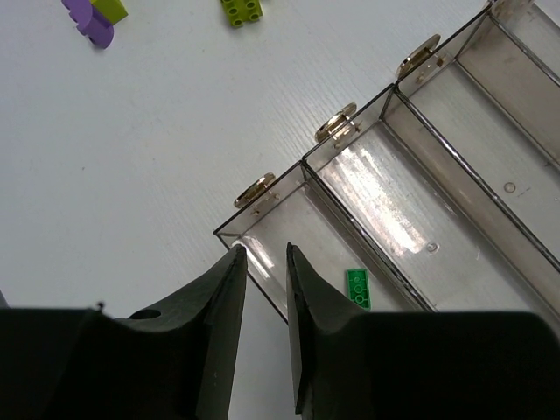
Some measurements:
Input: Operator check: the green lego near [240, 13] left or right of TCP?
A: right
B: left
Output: B
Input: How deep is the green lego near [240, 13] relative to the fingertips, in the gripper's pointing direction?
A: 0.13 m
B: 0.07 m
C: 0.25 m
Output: C
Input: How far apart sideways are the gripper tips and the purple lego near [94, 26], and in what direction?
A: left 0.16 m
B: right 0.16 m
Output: A
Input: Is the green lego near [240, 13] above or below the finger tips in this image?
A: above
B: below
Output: A
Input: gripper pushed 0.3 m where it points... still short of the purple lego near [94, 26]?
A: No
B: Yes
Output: A
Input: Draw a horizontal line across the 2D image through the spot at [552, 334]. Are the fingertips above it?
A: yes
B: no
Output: A
